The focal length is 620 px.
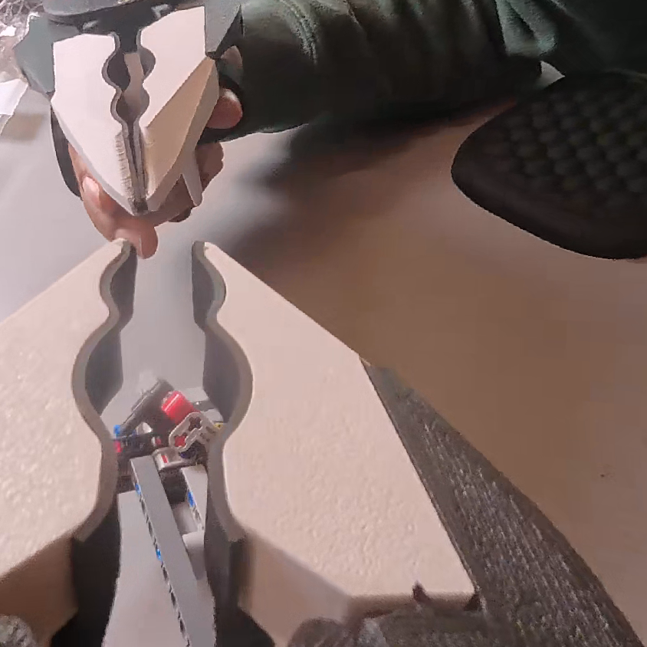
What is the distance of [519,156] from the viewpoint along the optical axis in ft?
1.329

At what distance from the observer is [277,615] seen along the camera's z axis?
0.236ft

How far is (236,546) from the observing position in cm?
7.1

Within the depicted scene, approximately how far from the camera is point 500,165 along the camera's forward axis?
398 mm

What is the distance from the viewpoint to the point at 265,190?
0.397 m

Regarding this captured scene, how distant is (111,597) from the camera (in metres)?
0.219

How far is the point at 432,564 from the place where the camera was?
0.073m

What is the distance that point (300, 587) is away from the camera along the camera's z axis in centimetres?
6.8

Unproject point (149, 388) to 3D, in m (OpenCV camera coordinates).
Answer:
(-0.070, 0.026, 0.231)

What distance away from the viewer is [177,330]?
31.1 centimetres
